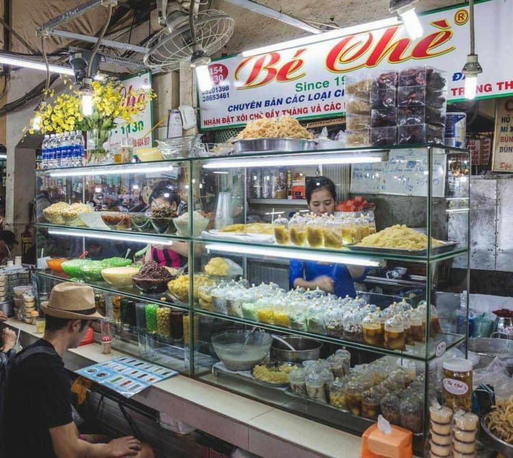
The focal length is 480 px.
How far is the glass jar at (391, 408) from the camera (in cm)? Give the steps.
Edge pixels: (392, 392), (391, 423)
Real size: about 14.1 cm
Apparent size = sqrt((392 - 391)^2 + (423 - 392)^2) = 31 px
Distance from the camera = focal length * real size / apparent size = 480 * 14.1 / 31 = 218.3 cm
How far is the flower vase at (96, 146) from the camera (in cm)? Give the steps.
Edge pixels: (97, 129), (96, 164)
Real size: about 30.4 cm
Apparent size = sqrt((97 - 96)^2 + (164 - 129)^2) = 35 px
Distance from the camera = focal length * real size / apparent size = 480 * 30.4 / 35 = 416.9 cm
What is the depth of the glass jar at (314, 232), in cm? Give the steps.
Edge pixels: (316, 216), (317, 247)
Real size: about 16.3 cm
Apparent size = sqrt((317 - 316)^2 + (247 - 216)^2) = 31 px
Distance from the camera = focal length * real size / apparent size = 480 * 16.3 / 31 = 252.4 cm
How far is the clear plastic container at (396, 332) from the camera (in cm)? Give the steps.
Edge pixels: (394, 314), (396, 350)
Real size: about 16.2 cm
Apparent size = sqrt((396 - 394)^2 + (350 - 314)^2) = 36 px
Distance from the camera = focal length * real size / apparent size = 480 * 16.2 / 36 = 216.0 cm
